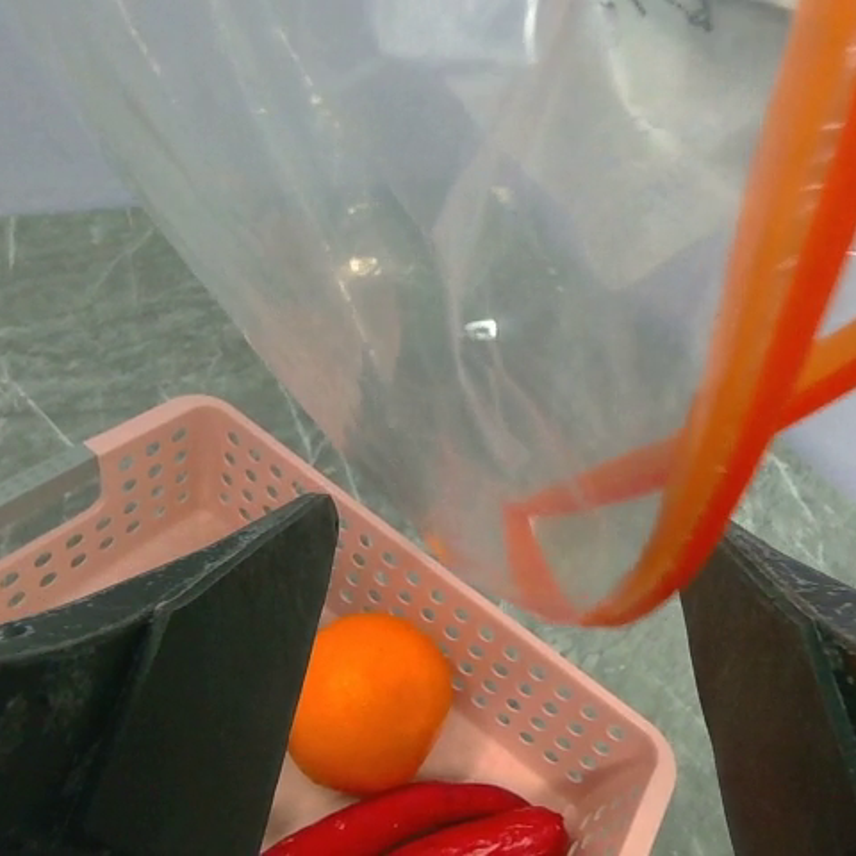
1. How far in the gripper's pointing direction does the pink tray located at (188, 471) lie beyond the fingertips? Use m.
0.136 meters
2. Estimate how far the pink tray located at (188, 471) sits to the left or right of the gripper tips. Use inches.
left by 7.2 inches
